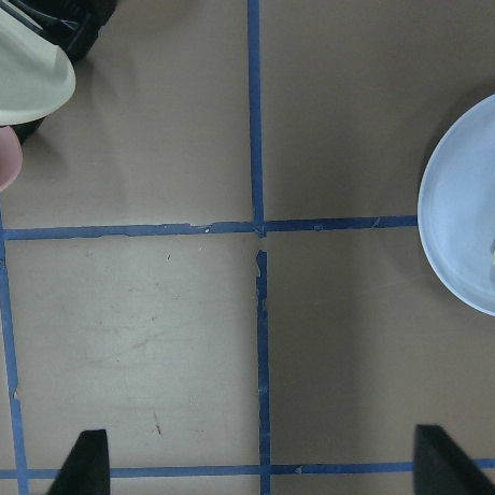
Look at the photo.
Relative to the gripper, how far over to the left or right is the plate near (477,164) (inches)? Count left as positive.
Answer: -8.4
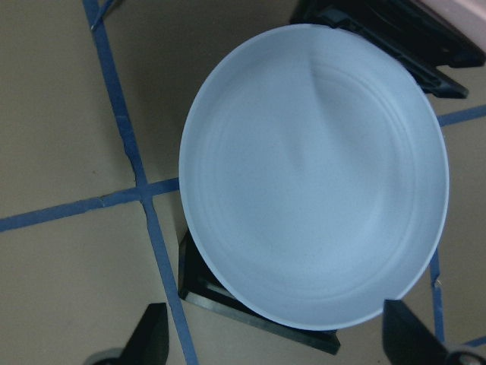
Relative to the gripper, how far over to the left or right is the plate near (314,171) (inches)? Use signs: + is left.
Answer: -1.5
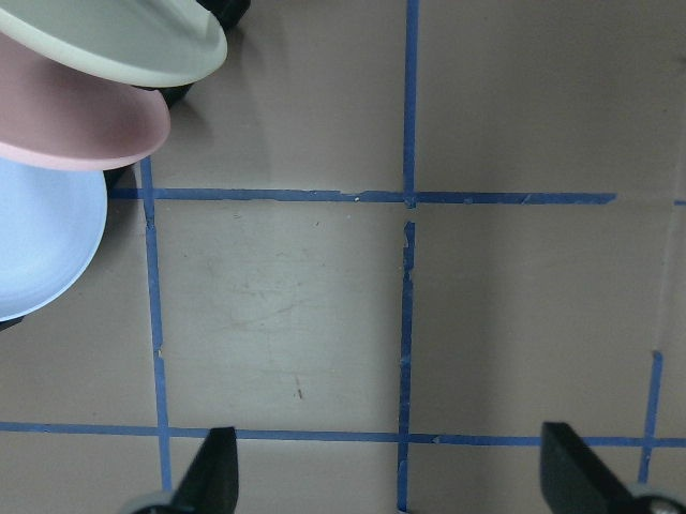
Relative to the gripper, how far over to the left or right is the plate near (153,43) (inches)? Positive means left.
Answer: 5.4
